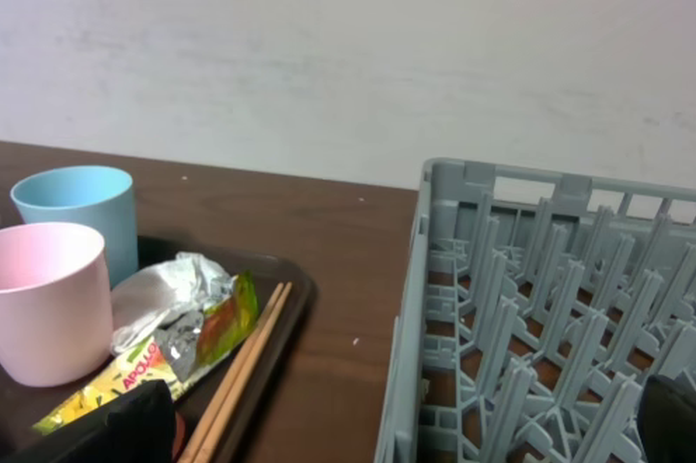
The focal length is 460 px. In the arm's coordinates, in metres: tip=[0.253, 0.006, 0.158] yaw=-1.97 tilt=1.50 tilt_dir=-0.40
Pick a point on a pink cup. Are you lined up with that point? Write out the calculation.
Pink cup: pixel (45, 293)
Going straight down, the gripper lands: below the image
Error right in the image ≈ -0.188 m
Error up in the image ≈ 0.128 m
Image right, in the arm's axes = (cos(yaw), sin(yaw)) = (cos(-1.97), sin(-1.97)) = (-0.389, -0.921)
Image up, in the arm's axes = (-sin(yaw), cos(yaw)) = (0.921, -0.389)
Move = error right × image right + error up × image up = -0.188 × (-0.389, -0.921) + 0.128 × (0.921, -0.389) = (0.191, 0.123) m
Goal = tip + move = (0.253, 0.006) + (0.191, 0.123) = (0.444, 0.129) m
Length of the move = √(0.191² + 0.123²) = 0.227 m
Lined up (within 0.02 m)? 0.227 ≥ 0.02, so no
